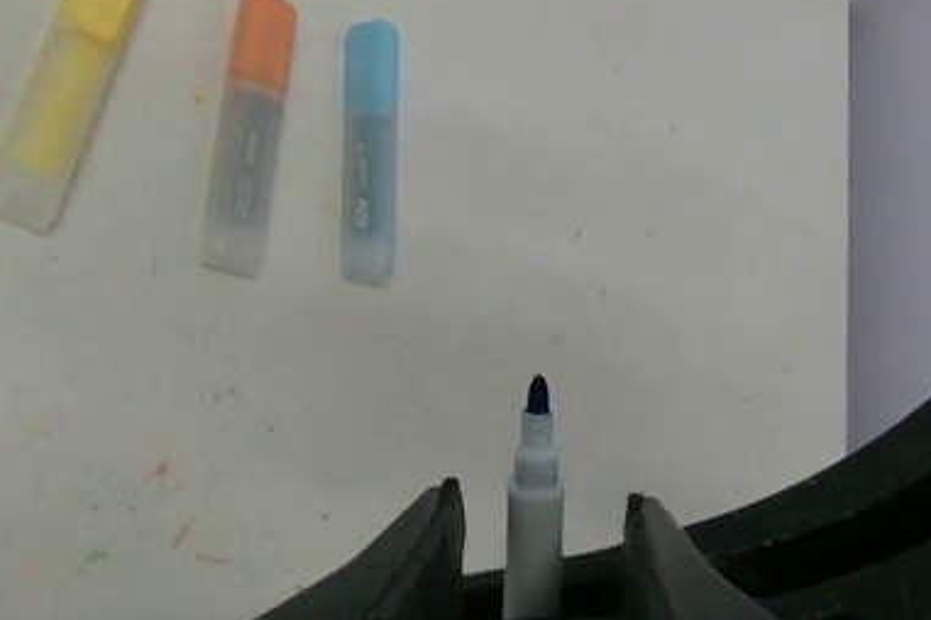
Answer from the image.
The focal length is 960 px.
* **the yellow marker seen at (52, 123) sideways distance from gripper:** Left by 18.7 centimeters.
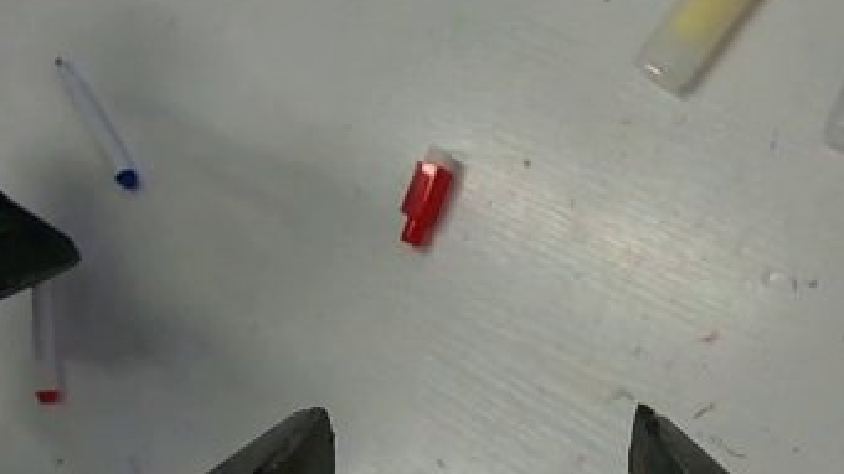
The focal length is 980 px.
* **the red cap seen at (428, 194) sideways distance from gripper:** Left by 3.0 centimeters.
